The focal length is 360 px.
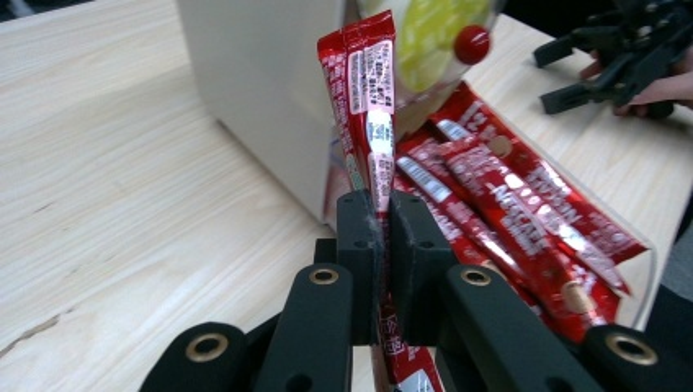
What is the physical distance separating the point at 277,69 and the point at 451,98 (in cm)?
12.6

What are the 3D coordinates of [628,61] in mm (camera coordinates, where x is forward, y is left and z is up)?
(330, -264, 127)

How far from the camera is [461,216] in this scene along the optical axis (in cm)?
19.5

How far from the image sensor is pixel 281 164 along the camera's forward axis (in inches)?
9.18

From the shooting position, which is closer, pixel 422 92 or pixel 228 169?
pixel 422 92

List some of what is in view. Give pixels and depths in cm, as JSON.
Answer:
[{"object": "held packet", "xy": [371, 90], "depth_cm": 10.4}, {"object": "red stick packets", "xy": [523, 203], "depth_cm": 19.8}]

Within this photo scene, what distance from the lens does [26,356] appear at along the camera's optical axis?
186 mm

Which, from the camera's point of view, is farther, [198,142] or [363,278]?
[198,142]

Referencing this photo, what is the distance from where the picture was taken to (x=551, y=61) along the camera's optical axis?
0.418 metres

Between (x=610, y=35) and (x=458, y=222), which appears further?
(x=610, y=35)

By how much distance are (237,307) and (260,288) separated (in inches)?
0.69

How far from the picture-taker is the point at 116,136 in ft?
0.930

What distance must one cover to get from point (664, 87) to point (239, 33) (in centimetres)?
39.9

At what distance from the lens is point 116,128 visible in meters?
0.289

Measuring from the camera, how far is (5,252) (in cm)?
21.7

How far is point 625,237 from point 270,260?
215 millimetres

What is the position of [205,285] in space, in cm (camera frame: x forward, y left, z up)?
(22.0, 8.8, -5.5)

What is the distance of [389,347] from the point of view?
0.089m
